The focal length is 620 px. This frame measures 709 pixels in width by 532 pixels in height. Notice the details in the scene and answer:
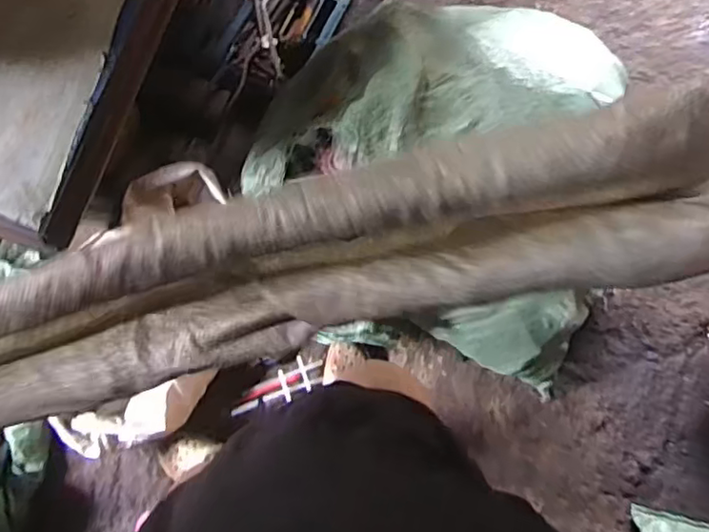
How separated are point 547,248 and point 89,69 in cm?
61.4

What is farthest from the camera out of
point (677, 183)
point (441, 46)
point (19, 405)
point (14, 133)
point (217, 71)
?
point (217, 71)

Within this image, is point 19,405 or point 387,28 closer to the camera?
point 19,405

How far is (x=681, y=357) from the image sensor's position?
1.499m

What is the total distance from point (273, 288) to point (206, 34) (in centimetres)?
106.3

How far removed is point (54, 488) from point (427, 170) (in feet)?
4.448

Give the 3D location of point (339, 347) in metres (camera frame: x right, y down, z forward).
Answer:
(-0.037, 0.180, 1.448)

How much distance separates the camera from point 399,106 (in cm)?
116.2

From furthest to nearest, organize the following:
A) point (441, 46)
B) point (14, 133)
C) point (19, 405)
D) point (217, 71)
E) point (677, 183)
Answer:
point (217, 71), point (441, 46), point (14, 133), point (19, 405), point (677, 183)

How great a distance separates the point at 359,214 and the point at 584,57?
99.6 centimetres

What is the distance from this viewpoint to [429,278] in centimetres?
53.3

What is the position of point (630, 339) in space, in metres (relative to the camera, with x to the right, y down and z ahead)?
(0.625, 0.160, 1.509)

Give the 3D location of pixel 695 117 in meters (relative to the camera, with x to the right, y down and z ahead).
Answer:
(0.228, -0.102, 0.430)

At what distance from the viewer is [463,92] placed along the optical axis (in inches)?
47.77

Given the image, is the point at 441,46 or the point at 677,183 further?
the point at 441,46

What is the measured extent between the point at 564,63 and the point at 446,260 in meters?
0.852

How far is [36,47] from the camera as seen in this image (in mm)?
776

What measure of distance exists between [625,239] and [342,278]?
22.7 cm

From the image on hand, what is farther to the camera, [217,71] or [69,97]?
[217,71]

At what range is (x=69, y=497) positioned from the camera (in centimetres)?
145.1

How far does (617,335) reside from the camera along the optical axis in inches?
59.47

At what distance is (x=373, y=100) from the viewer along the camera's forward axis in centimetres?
115.2

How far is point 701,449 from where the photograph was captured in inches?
57.92
